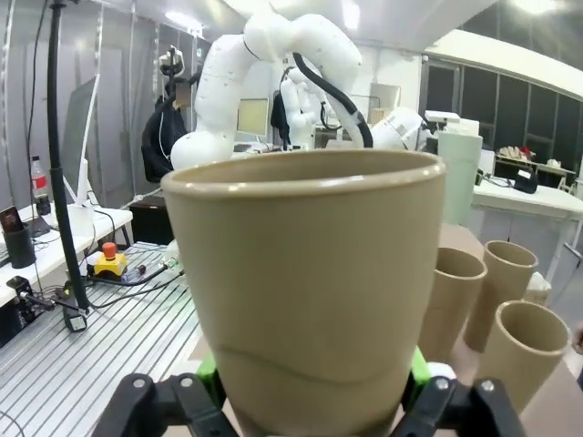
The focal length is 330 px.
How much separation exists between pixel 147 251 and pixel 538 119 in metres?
6.803

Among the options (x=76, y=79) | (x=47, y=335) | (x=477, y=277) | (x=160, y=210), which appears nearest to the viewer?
(x=477, y=277)

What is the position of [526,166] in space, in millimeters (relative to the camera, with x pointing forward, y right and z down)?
(4926, 4479, -1228)

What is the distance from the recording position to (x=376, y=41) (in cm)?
482.4

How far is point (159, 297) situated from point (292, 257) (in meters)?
0.824

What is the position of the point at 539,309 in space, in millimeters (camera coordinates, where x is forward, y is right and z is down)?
(264, 263, 82)

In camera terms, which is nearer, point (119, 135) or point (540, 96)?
point (119, 135)

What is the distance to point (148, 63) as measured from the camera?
13.615 feet

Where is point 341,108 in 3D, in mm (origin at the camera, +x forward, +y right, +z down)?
(716, 118, -285)

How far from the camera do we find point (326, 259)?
0.206 feet

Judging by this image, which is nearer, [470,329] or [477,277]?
[477,277]

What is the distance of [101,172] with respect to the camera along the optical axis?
11.772 feet

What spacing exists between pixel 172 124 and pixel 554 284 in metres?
3.967

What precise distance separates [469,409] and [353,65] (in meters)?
0.742

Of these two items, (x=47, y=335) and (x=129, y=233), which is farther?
(x=129, y=233)

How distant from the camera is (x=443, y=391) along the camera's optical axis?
8.6cm

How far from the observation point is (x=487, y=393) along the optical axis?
0.077 metres

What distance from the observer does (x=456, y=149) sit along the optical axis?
20.05 inches

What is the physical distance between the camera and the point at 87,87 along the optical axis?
0.802m

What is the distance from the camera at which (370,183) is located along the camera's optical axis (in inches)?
2.32

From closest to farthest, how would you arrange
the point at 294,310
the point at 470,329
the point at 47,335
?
the point at 294,310 < the point at 470,329 < the point at 47,335

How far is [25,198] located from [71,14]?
6.698 ft

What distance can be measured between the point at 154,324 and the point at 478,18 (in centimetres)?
642.4
